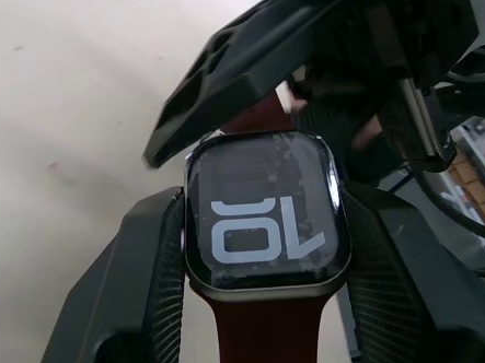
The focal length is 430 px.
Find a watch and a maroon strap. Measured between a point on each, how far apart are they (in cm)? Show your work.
Watch: at (266, 224), depth: about 8.6 cm
Maroon strap: at (268, 339), depth: about 8.5 cm
Offset in the image plane: about 2.3 cm
Depth offset = 8.6 - 8.5 = 0.1 cm
Total distance = sqrt(offset in the image plane^2 + depth offset^2) = sqrt(2.3^2 + 0.1^2) = 2.3 cm
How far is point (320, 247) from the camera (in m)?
0.082
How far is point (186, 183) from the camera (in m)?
0.095
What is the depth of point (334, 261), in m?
0.080
